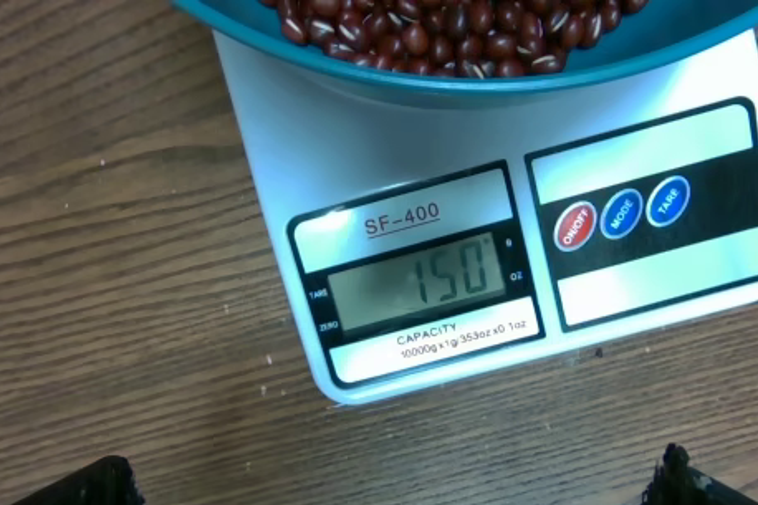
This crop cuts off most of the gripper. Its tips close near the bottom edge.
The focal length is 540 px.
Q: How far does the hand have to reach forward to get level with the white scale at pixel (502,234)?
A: approx. 3.3 in
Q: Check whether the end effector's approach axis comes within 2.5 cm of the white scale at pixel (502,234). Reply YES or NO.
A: NO
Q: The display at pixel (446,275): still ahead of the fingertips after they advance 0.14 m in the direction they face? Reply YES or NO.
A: NO
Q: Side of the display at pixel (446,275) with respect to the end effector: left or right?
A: right
